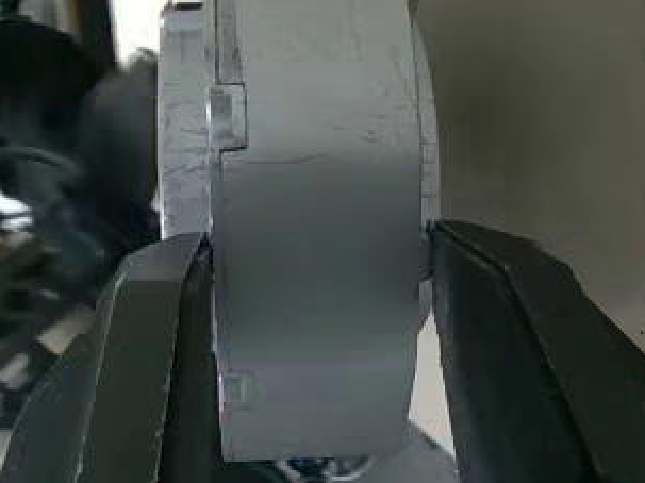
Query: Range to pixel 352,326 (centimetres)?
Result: approx. 10.2cm
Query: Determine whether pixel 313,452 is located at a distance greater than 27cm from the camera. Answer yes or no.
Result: no
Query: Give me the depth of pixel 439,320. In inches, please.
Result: approx. 3.8in
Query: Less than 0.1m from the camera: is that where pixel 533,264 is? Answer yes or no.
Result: yes
